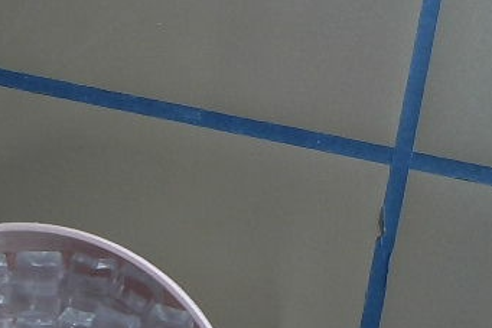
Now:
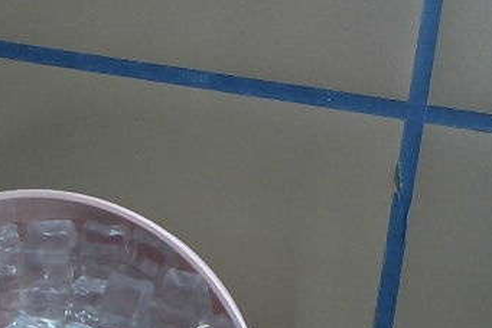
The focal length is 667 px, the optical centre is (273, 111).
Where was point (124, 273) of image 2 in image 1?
[111, 307]
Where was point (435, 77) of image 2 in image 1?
[421, 125]
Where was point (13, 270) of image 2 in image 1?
[0, 300]
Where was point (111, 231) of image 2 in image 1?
[100, 265]
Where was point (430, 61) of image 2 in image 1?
[417, 109]
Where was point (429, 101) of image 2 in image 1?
[414, 148]
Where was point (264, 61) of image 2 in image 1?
[257, 101]
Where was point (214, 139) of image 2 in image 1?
[204, 175]
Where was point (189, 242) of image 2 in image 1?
[175, 276]
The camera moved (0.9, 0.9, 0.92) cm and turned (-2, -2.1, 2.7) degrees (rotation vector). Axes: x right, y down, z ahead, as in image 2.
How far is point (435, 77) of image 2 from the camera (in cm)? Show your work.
Match in image 1: (421, 125)
Lens distortion: small
Corrected for the turn = (421, 125) rotated by (2, 2.1, -2.7) degrees = (447, 94)
Parallax in y = 94 - 77 = 17 px
Pixels from centre = 94 - 111 = -17 px
Depth = (focal length * move down - pixels from centre * move ahead) / parallax = (667 * 0.9 - (-17) * 0.92) / 17 = (600.3 - (-15.64)) / 17 = 615.94 / 17 = 36.2 cm
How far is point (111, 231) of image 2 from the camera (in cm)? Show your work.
Match in image 1: (100, 265)
Lens distortion: small
Corrected for the turn = (100, 265) rotated by (2, 2.1, -2.7) degrees = (134, 247)
Parallax in x = 134 - 111 = 23 px
Pixels from centre = 134 - 273 = -139 px
Depth = (focal length * move right - pixels from centre * move ahead) / parallax = (667 * 0.9 - (-139) * 0.92) / 23 = (600.3 - (-127.88)) / 23 = 728.18 / 23 = 31.7 cm
